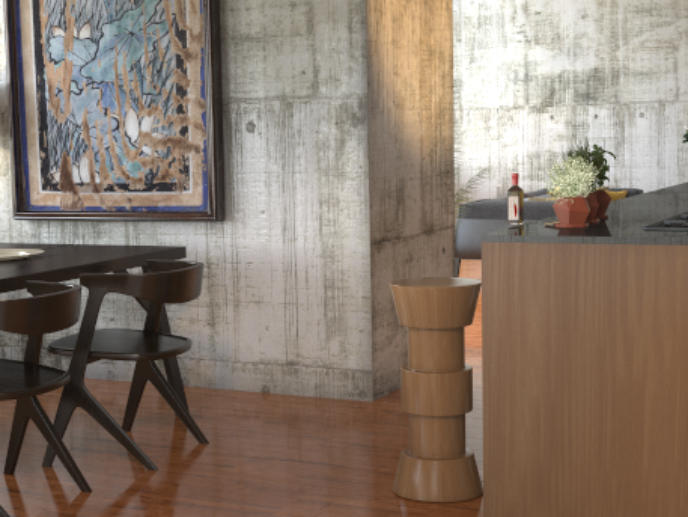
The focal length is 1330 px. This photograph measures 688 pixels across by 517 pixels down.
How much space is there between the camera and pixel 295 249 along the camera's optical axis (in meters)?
8.36

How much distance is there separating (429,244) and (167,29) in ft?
7.40

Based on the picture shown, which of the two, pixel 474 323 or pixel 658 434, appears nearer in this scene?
pixel 658 434

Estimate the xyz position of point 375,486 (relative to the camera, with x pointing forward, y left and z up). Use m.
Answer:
(6.31, -0.14, -1.07)

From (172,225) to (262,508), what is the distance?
317 centimetres

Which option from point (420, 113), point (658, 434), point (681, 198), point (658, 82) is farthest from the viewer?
point (658, 82)

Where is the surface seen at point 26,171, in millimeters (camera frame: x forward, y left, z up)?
(9077, 2196, 608)

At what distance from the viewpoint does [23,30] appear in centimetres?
897

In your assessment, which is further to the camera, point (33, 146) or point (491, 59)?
point (491, 59)

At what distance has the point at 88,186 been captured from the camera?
8.88 metres

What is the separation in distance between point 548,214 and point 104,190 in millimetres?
6358

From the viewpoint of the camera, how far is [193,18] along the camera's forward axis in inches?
332

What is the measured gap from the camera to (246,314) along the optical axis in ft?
28.0

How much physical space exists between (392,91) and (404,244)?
99 cm

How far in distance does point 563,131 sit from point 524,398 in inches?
562

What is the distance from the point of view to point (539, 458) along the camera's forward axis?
201 inches

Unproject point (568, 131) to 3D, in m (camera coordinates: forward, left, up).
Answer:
(18.97, -3.06, 1.74)

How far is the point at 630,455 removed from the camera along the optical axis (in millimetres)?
4956

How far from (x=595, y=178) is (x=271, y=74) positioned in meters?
3.20

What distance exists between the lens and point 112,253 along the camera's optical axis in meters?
7.48

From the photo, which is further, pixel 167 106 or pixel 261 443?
pixel 167 106

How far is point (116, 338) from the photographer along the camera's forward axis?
277 inches

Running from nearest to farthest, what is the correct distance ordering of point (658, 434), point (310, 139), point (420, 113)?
point (658, 434) < point (310, 139) < point (420, 113)
